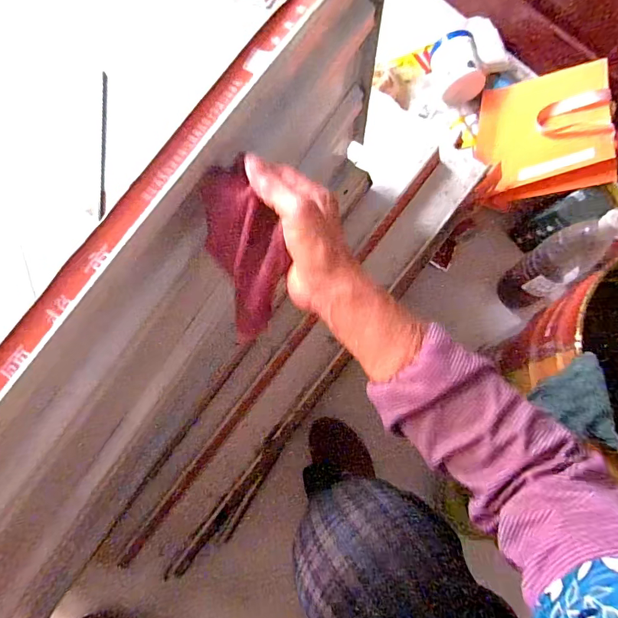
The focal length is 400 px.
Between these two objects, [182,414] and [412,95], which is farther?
[412,95]

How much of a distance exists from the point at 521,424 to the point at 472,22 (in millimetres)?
1077

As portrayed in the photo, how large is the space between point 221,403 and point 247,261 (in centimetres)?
36.3

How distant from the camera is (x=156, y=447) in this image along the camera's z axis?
58.3 centimetres

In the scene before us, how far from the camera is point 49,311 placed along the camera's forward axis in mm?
294

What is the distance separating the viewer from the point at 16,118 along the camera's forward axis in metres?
1.232

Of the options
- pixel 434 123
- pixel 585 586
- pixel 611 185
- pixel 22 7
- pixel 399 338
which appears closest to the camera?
pixel 585 586

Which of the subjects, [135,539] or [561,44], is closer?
[135,539]

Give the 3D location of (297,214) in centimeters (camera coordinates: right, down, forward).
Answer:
(-0.8, -6.5, 28.6)

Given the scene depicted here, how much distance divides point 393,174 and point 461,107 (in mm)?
359

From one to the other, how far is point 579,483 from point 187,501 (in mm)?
550

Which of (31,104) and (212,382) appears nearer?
(212,382)

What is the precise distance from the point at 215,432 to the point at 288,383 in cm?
13.8

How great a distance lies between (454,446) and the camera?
0.940ft

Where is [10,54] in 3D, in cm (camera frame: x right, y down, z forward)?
(-87.3, -74.2, 119.2)

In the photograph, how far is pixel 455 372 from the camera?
10.91 inches

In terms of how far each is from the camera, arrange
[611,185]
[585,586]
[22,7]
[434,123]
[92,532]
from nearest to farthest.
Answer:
[585,586] < [92,532] < [611,185] < [434,123] < [22,7]

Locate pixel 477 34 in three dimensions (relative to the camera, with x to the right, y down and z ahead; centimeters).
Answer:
(40.6, -65.4, 98.2)

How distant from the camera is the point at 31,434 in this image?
12.94 inches

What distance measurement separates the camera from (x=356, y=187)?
0.712 m

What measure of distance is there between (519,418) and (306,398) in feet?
1.400

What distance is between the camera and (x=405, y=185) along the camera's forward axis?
71.7 cm

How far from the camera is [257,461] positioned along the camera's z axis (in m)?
0.652
